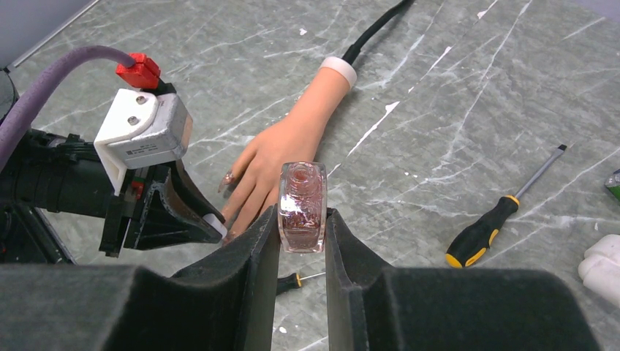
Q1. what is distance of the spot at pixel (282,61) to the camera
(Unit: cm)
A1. 45 centimetres

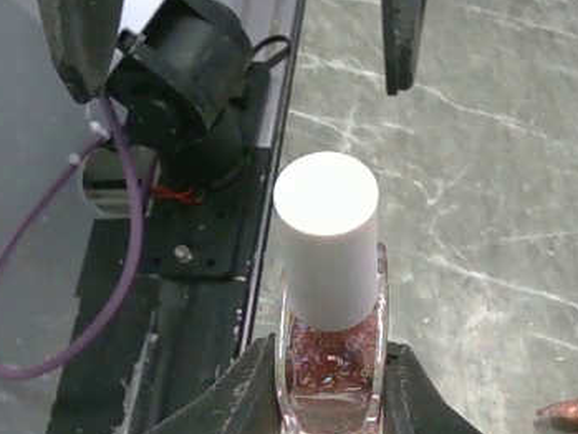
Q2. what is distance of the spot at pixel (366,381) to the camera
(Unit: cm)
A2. 13 centimetres

